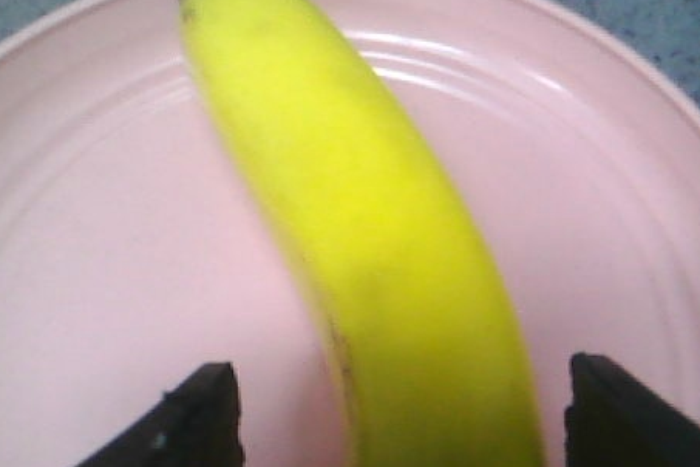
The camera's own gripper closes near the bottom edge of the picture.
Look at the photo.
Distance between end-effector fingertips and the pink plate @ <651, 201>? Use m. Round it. 0.10 m
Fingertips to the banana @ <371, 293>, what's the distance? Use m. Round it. 0.03 m
